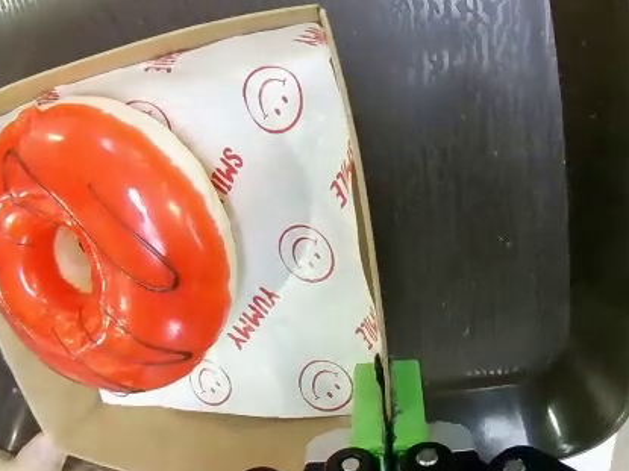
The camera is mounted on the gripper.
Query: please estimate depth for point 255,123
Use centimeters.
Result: 14.7 cm
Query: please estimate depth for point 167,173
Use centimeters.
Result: 13.3 cm
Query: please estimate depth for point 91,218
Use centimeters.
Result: 13.6 cm
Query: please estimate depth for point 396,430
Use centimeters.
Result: 11.6 cm
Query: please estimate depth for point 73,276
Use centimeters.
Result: 15.9 cm
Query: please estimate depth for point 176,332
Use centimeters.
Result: 14.5 cm
